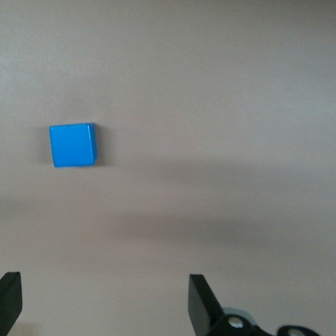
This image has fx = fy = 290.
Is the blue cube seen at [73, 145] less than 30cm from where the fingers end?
yes
